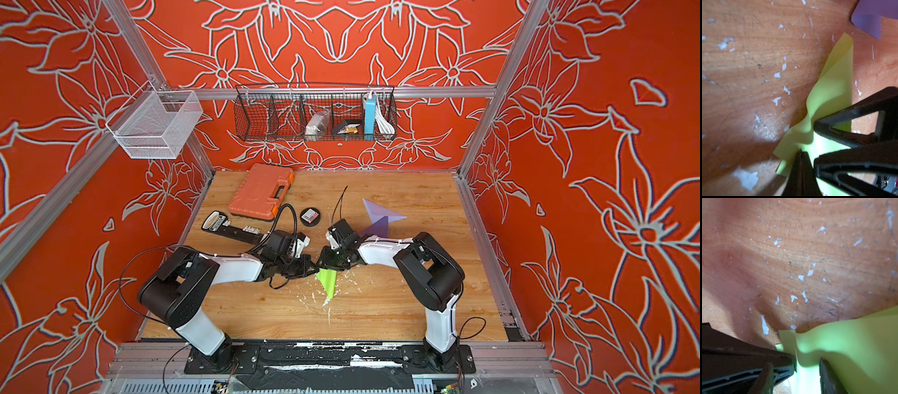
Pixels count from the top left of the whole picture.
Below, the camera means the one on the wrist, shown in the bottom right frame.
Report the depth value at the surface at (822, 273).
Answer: I'd estimate 8.5 cm.
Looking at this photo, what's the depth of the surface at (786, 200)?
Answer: Roughly 9.0 cm from the viewpoint.
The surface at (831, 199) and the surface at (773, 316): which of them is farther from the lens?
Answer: It would be the surface at (773, 316).
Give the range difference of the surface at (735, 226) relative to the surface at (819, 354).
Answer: Around 3.0 cm, I think.
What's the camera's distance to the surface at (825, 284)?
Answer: The depth is 8.6 cm.
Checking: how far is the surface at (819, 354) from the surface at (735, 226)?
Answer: I'd say 13.4 cm.
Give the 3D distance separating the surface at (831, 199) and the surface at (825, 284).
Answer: Straight line: 4.5 cm.
